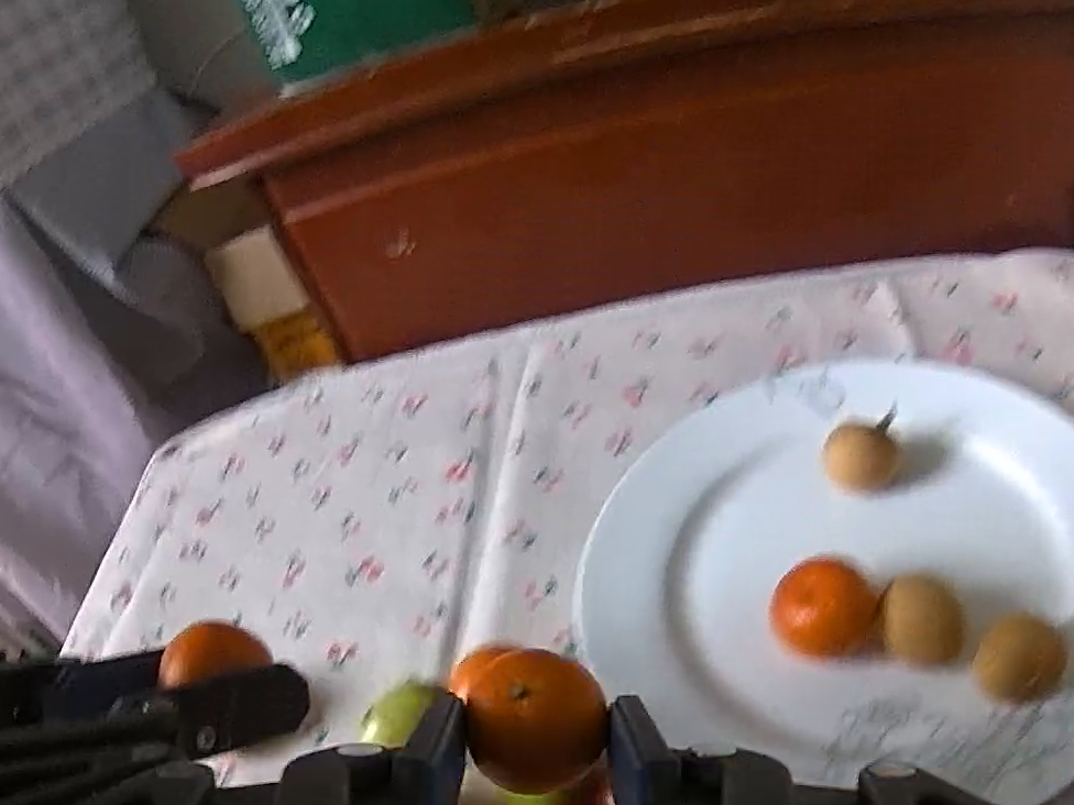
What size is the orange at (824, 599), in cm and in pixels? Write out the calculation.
Real size ≈ 3.0 cm
Endpoints: (812, 657), (833, 558)
Apparent size = sqrt((833 - 812)^2 + (657 - 558)^2) = 101 px
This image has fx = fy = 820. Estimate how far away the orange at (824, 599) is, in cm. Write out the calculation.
Distance = focal length * real size / apparent size = 820 * 3.0 / 101 = 24.4 cm
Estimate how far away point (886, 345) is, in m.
0.34
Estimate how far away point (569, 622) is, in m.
0.30
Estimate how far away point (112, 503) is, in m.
0.63
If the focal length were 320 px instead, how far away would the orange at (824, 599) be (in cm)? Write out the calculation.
Distance = focal length * real size / apparent size = 320 * 3.0 / 101 = 9.5 cm
